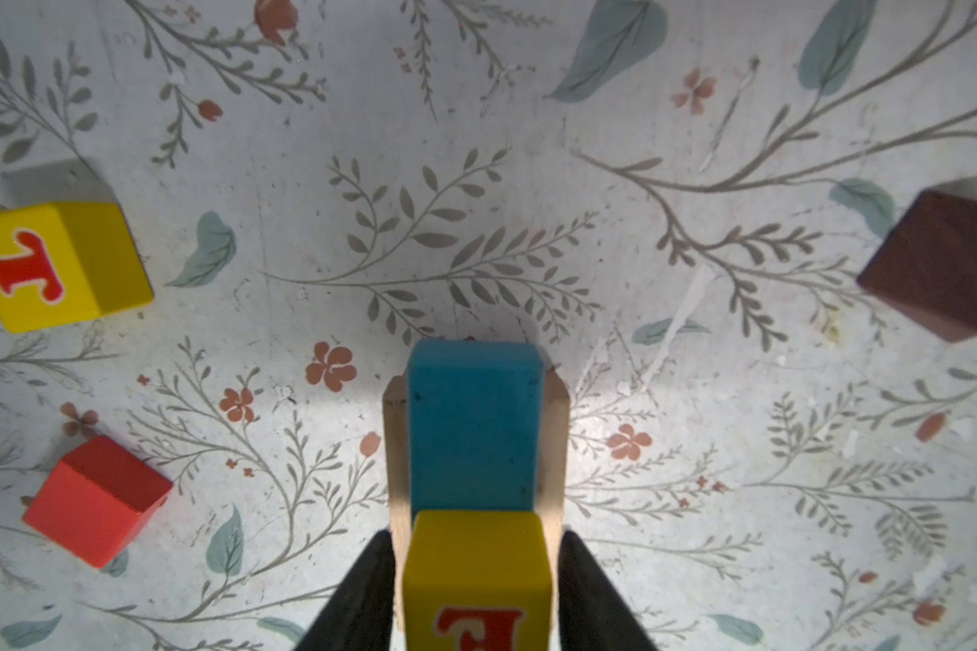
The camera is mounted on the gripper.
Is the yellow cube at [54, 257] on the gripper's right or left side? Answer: left
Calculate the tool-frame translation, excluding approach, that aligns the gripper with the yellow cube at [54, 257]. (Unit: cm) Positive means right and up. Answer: [-11.1, 5.9]
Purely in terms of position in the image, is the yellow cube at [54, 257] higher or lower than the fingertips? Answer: higher
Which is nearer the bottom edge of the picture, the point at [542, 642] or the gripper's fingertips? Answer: the point at [542, 642]
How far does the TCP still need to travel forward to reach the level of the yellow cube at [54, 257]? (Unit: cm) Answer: 3.9
